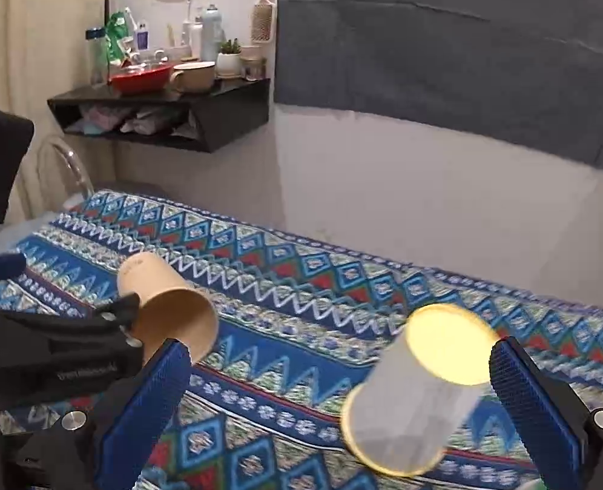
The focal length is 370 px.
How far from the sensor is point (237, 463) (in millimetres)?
199

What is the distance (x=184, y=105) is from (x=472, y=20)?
2.295 feet

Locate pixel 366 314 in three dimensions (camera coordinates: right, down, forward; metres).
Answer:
(0.056, 0.060, 0.316)

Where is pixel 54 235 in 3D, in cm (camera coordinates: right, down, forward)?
(-31.5, -1.1, 39.6)

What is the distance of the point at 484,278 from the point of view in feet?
3.320

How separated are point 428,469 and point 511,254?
36.51 inches

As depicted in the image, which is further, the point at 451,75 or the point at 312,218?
the point at 312,218

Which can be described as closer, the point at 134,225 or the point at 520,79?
the point at 134,225

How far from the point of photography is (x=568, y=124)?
28.37 inches

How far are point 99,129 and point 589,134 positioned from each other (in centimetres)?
135.6

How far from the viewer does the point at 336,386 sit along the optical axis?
0.253 m

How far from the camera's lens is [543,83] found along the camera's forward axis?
0.701 m

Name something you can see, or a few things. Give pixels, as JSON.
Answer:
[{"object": "tan cup", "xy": [168, 304]}]

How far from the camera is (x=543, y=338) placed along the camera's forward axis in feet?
0.926

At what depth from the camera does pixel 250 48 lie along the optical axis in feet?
3.040

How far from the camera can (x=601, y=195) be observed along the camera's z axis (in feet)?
2.493

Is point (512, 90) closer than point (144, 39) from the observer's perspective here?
Yes

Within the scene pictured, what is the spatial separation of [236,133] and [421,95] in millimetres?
480
